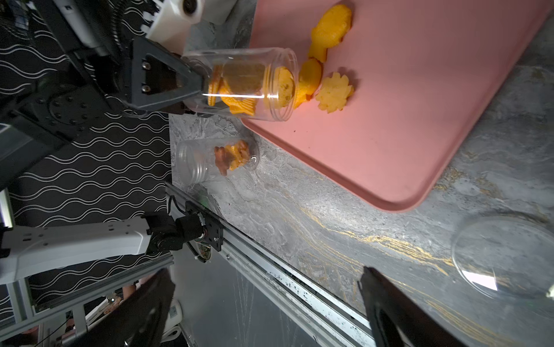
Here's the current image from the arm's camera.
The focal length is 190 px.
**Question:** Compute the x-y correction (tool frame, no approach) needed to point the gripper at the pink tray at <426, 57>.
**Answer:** right: 14.5 cm, then up: 9.5 cm

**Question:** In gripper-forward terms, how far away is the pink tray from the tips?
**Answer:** roughly 14.3 cm

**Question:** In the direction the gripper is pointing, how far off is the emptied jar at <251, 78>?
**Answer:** roughly 13.0 cm

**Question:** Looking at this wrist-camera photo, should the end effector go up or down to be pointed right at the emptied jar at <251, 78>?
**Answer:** up

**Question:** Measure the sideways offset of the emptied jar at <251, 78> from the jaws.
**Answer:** left: 1.8 cm

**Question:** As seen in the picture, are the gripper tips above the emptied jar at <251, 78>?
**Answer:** no

